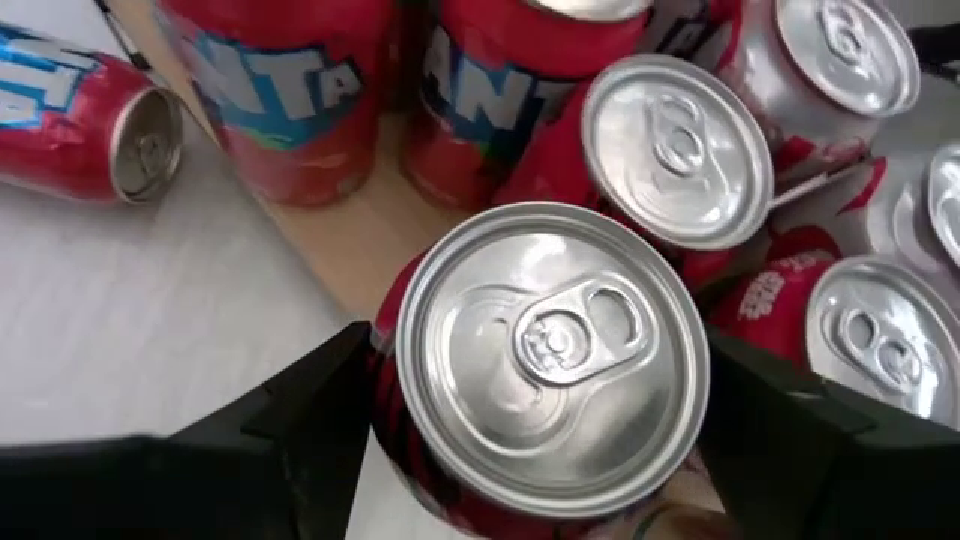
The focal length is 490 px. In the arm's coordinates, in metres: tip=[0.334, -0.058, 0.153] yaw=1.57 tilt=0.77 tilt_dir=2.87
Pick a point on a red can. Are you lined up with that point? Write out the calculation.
Red can: pixel (548, 338)
Going straight down, the gripper lands at: (522, 355)
Error right in the picture ≈ -0.005 m (measured parallel to the ground, though from here the point appears right of the landing spot)
Error up in the picture ≈ -0.002 m
Picture right, in the arm's axes = (cos(yaw), sin(yaw)) = (cos(1.57), sin(1.57)) = (0.001, 1.000)
Picture up, in the arm's axes = (-sin(yaw), cos(yaw)) = (-1.000, 0.001)
Move = error right · picture right + error up · picture up = -0.005 · (0.001, 1.000) + (-0.002) · (-1.000, 0.001) = (0.002, -0.005) m
New position = tip + move = (0.334, -0.058) + (0.002, -0.005) = (0.336, -0.063) m
Length of the move = √(0.002² + (-0.005)²) = 0.005 m
Lined up (within 0.02 m)? 0.005 < 0.02, so yes
